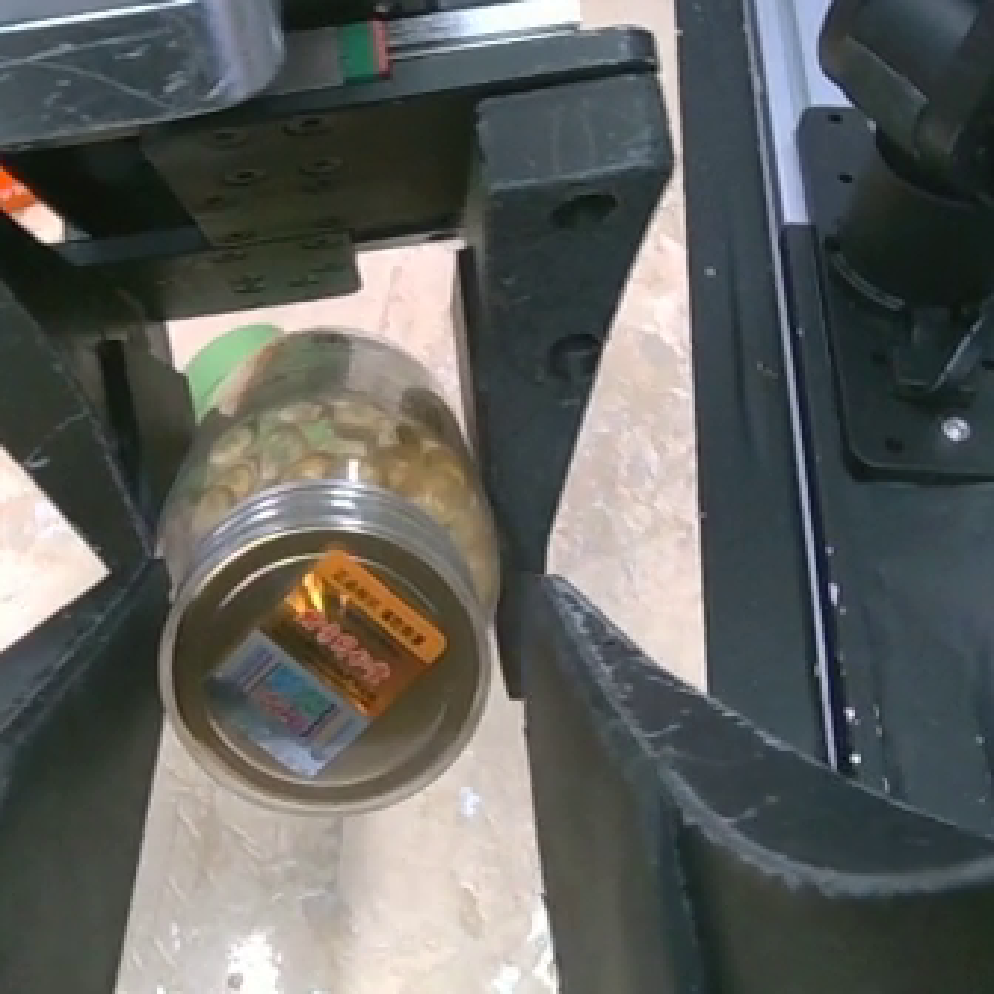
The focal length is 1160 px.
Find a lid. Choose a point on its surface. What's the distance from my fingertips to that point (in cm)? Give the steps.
Where the fingertips would meet: at (345, 608), depth: about 14.8 cm
Lid: at (353, 764), depth: about 14.1 cm
Ahead = object depth - fingertip depth = 14.1 - 14.8 = -0.7 cm
Right of the fingertips: about 0.1 cm
Down from the fingertips: about 1.8 cm
Distance = sqrt(ahead^2 + right^2 + down^2) = sqrt((-0.7)^2 + 0.1^2 + 1.8^2) = 1.9 cm
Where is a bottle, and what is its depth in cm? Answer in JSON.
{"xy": [326, 528], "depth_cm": 13.3}
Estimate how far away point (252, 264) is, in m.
0.193
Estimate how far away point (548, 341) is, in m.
0.161
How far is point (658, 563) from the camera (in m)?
0.387
